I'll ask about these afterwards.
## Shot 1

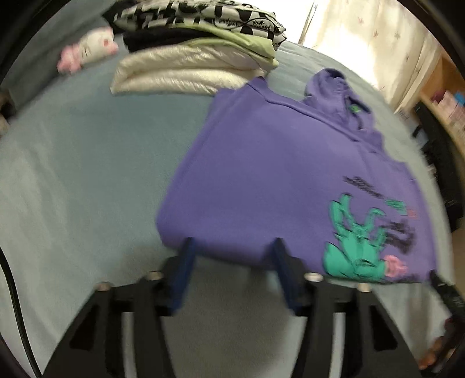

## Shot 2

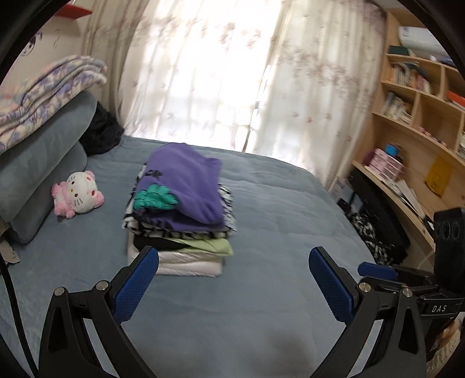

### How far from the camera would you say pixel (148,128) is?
112.1 cm

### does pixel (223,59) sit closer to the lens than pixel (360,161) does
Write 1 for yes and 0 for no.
1

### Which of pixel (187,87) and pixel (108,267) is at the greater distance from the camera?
Pixel (187,87)

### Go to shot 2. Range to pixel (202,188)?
40.1 cm

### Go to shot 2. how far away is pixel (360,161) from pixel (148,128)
167.9 cm

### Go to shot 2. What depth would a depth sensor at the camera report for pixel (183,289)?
42.8 cm

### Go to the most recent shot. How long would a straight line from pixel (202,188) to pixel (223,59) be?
101.9 cm

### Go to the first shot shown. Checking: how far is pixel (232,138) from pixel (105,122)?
20.0 cm

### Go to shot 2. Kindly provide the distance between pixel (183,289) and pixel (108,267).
23.4 cm

